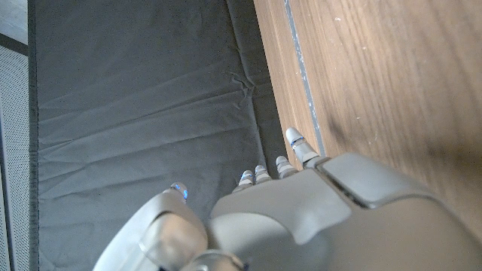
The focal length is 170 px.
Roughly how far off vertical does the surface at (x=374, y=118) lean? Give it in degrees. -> 90 degrees
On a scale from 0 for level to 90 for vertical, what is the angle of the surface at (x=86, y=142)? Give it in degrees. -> 89 degrees
